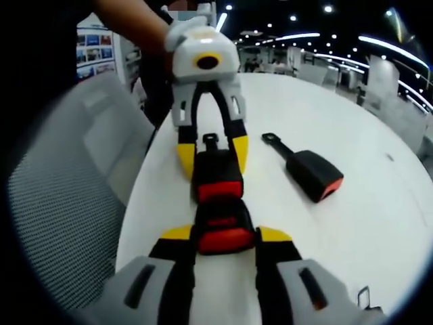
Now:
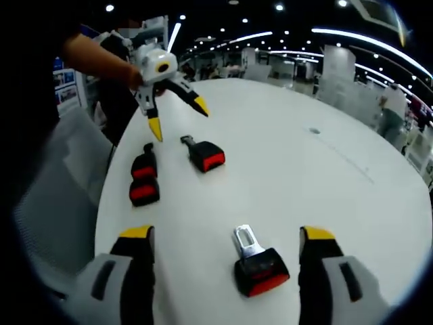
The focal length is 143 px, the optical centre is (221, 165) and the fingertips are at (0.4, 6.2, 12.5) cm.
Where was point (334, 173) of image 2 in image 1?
out of view
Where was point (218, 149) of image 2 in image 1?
[338, 172]
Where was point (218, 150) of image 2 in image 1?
[338, 173]
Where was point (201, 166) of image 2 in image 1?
[318, 192]
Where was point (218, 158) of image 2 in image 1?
[337, 185]
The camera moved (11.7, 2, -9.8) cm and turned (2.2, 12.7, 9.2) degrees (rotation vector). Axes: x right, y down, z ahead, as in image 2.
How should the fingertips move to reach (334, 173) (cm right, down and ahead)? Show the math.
In image 1: out of view, so can't triangulate
Depth by eye ≈ 23.6 cm
Right of the camera ≈ 24.4 cm
Down from the camera ≈ 1.7 cm
Offset = (right, down, depth) - fingertips = (24.4, 1.7, 23.6) - (0.4, 6.2, 12.5) = (24.0, -4.5, 11.1) cm
Would the fingertips close on that exact spot? no
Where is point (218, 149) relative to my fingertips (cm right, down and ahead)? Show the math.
In image 1: (338, 172)
Lens distortion: too large to triangulate
Depth by eye ≈ 26.0 cm
Right of the camera = (x - centre x) * depth / focal length = (218 - 221) * 26.0 / 143 = -0.5 cm
Down from the camera = (y - centre y) * depth / focal length = (149 - 165) * 26.0 / 143 = -2.9 cm
Offset = (right, down, depth) - fingertips = (-0.5, -2.9, 26.0) - (0.4, 6.2, 12.5) = (-0.9, -9.1, 13.5) cm
Would the fingertips close on that exact spot? no
